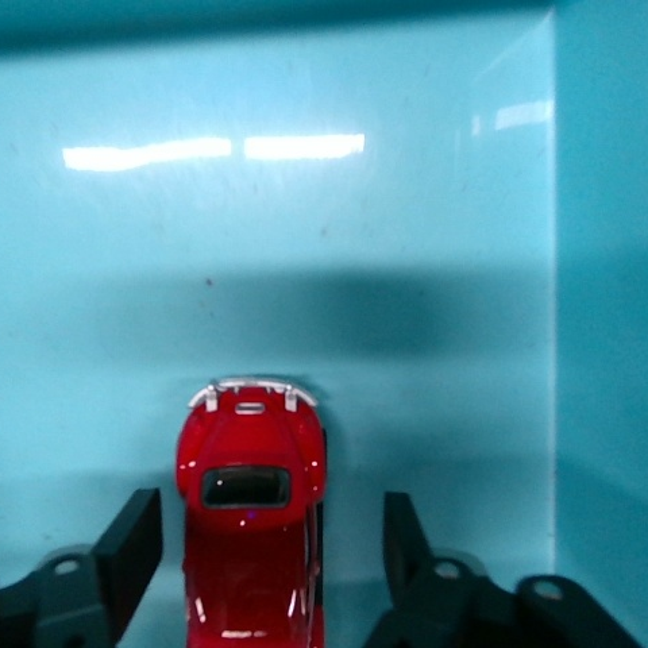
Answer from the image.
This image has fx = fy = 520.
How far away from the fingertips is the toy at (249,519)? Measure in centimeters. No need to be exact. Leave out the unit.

3

